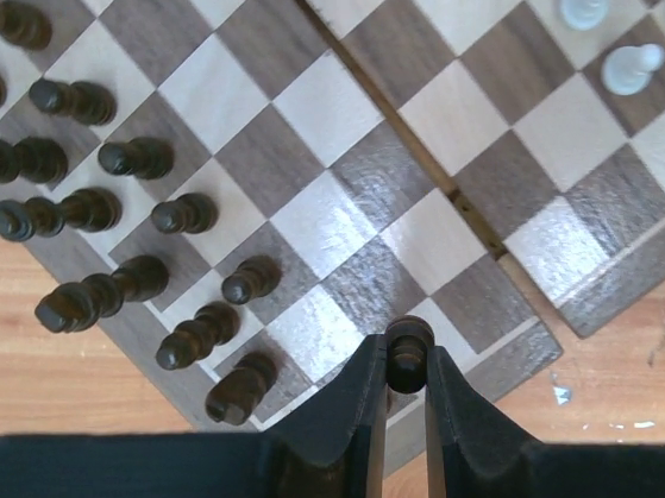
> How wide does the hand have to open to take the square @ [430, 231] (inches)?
1.1 in
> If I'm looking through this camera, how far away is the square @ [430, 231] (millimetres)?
193 mm
